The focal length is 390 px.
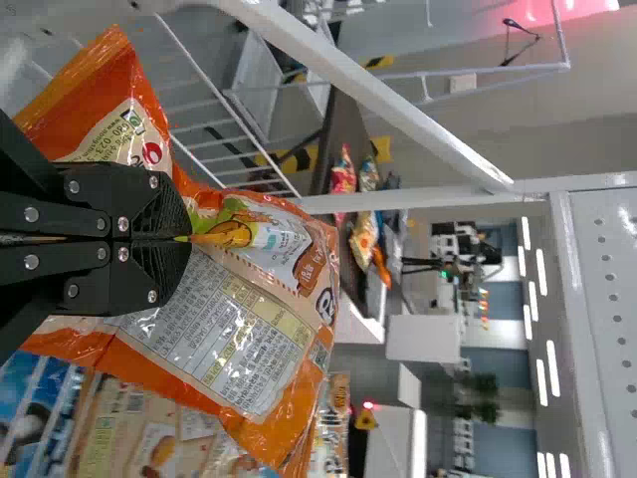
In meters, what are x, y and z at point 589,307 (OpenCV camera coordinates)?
(0.203, 0.054, 0.295)

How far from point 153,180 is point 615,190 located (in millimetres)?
359

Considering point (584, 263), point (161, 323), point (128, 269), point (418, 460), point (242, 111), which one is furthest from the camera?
point (418, 460)

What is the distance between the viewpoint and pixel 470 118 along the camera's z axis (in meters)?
1.822

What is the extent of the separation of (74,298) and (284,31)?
0.193 metres

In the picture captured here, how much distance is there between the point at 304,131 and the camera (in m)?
2.242

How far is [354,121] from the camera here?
1.642 m

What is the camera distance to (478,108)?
182.4 centimetres

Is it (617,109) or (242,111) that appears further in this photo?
(242,111)

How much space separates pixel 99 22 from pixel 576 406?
410mm

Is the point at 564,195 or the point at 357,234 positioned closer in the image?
the point at 564,195

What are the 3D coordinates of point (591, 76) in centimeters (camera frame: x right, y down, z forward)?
(116.5, -69.8, 168.4)

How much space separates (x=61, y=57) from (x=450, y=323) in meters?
4.667

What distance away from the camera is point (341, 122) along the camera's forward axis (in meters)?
1.483

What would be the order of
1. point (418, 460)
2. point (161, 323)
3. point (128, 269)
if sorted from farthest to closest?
point (418, 460) → point (161, 323) → point (128, 269)

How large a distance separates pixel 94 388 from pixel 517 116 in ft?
6.213

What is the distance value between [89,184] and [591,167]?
2.236 meters

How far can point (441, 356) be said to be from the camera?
4722 mm

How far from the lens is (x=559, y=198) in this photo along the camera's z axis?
0.340 m

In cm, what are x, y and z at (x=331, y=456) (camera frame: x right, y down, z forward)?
(0.7, 16.9, 29.9)

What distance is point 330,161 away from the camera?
4.300 feet

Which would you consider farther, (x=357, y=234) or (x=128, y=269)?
(x=357, y=234)

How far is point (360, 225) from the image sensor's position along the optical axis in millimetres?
1448
